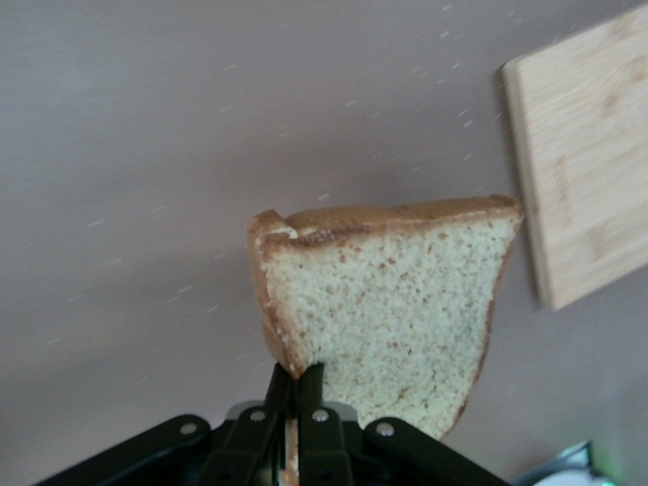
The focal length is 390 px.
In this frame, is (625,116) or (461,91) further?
(625,116)

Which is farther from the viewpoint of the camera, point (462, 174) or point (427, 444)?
point (462, 174)

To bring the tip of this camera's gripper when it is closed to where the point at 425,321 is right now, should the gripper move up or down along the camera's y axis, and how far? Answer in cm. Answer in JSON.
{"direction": "up", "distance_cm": 2.8}

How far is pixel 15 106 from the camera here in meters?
0.235

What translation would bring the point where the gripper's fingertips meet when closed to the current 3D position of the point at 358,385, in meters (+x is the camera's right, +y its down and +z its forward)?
(0.024, -0.001, 0.000)

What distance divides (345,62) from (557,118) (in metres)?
0.179

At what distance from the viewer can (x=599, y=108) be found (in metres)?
0.320

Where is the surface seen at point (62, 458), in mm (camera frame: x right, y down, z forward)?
(-214, 173, 315)

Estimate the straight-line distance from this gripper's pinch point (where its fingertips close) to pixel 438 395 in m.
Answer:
0.069

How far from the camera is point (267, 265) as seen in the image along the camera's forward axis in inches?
5.29

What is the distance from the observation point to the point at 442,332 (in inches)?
6.73

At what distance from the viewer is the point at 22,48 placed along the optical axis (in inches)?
8.94

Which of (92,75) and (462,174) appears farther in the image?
(462,174)

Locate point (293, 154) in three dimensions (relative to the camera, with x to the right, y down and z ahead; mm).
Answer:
(-24, -66, 285)

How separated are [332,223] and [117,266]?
0.686 feet

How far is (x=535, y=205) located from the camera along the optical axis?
0.338 meters

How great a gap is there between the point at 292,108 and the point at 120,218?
0.463 ft

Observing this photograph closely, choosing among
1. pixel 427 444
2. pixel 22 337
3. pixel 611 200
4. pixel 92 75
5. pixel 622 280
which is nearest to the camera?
pixel 427 444

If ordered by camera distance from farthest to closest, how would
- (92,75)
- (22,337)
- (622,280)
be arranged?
(622,280)
(22,337)
(92,75)

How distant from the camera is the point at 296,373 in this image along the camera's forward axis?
5.91 inches

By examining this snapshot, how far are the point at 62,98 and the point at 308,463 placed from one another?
0.851 ft

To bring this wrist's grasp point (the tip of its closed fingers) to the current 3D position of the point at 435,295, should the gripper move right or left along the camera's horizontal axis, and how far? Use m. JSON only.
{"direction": "right", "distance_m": 0.056}

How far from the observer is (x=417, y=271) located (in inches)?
5.99

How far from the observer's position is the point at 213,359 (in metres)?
0.321

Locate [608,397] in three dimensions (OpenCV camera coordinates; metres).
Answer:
(0.341, 0.185, 0.470)

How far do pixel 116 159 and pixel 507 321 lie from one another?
36.9 cm

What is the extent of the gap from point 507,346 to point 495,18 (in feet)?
0.987
